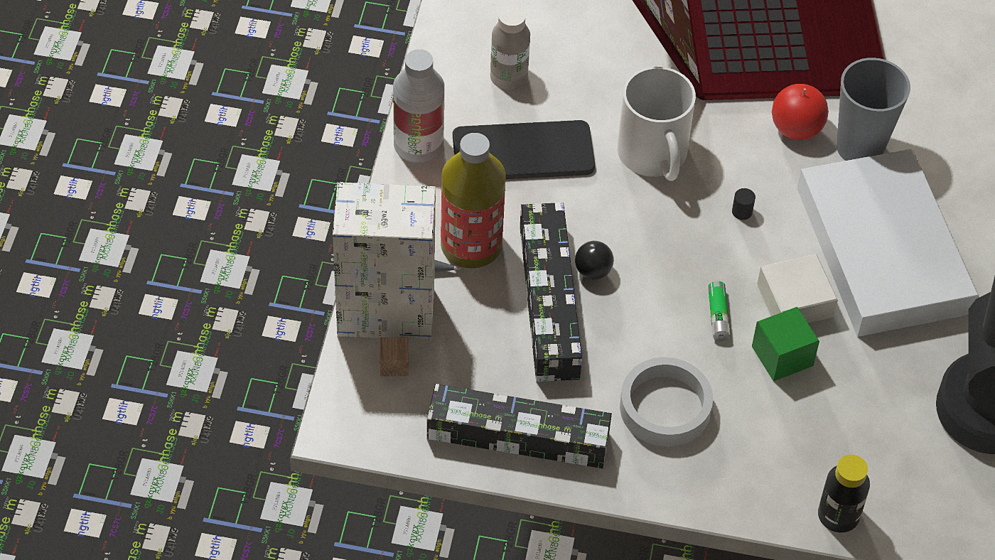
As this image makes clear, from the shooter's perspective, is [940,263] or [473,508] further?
[473,508]

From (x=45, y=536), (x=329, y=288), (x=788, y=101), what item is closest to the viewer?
(x=788, y=101)

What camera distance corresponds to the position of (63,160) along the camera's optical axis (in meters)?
3.738

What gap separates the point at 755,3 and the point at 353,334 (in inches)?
25.60

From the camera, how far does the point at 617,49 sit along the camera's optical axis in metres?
2.751

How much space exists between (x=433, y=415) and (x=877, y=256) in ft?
1.688

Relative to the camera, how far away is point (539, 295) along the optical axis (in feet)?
8.188

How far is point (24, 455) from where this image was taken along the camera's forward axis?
3.426 metres

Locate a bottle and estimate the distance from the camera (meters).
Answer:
[844,494], 2.336 meters

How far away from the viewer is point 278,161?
3.749 metres

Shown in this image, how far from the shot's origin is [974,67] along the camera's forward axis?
275.2 centimetres

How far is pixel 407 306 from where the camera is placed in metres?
2.459

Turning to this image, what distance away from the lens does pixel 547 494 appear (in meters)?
2.405

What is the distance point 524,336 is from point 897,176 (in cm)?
45.3

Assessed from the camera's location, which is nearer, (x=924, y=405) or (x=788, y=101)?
(x=924, y=405)

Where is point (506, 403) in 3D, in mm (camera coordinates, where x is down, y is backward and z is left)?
(125, -2420, -9)

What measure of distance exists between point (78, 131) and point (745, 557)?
1.257 m

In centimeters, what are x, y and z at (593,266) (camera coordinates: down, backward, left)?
(-1.4, -253.1, -10.2)
